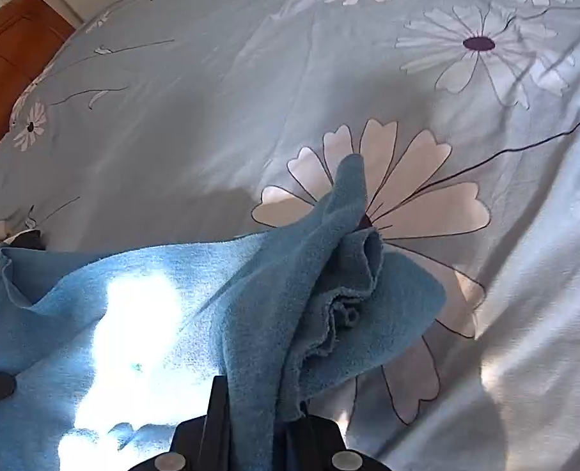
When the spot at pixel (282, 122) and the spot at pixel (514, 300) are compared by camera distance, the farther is the spot at pixel (282, 122).
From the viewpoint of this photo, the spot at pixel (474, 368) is 17 cm away.
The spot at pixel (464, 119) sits 28 cm from the camera.
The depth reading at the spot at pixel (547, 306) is 16 cm.
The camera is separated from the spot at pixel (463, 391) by 16 cm.
